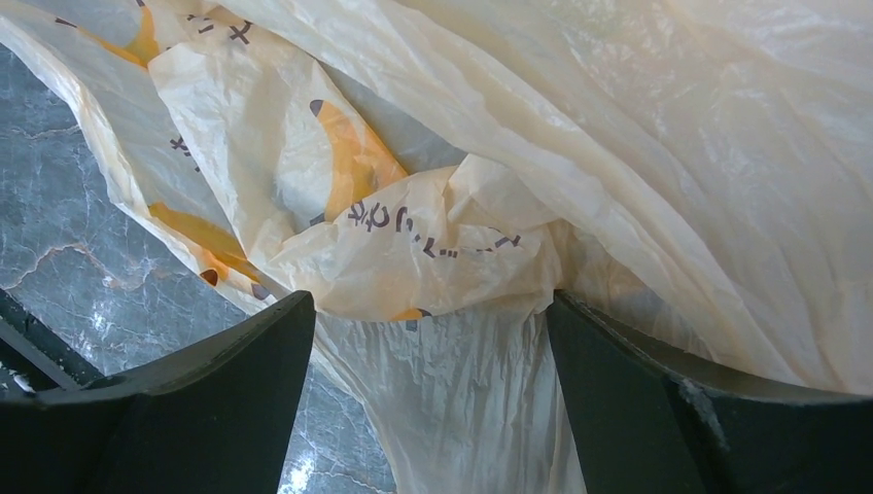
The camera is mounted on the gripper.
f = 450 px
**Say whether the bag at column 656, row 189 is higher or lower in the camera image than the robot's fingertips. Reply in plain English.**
In the camera image, the bag at column 656, row 189 appears higher than the robot's fingertips.

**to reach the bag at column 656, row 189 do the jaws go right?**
yes

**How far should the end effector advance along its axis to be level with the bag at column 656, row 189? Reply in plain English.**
2 cm.

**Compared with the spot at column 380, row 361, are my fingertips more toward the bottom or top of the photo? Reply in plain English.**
The fingertips are closer to the top edge than the spot at column 380, row 361.

